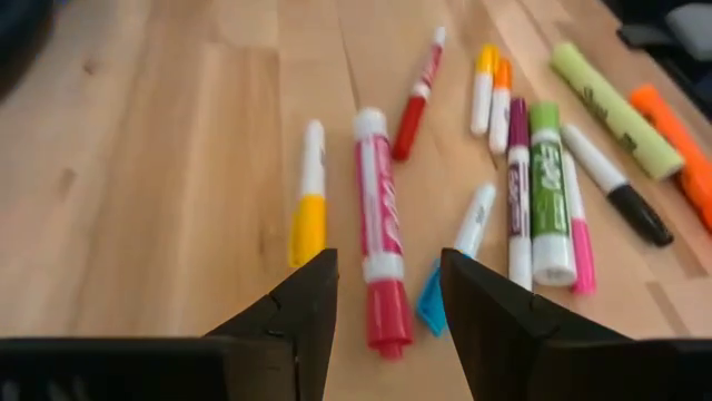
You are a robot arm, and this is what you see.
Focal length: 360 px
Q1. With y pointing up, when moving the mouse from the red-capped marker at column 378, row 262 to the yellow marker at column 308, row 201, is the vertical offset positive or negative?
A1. positive

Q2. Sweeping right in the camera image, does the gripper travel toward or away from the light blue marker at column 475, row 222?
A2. toward

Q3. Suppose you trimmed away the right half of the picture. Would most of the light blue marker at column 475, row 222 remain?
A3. no

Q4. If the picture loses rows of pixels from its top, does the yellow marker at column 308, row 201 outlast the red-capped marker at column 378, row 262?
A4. no

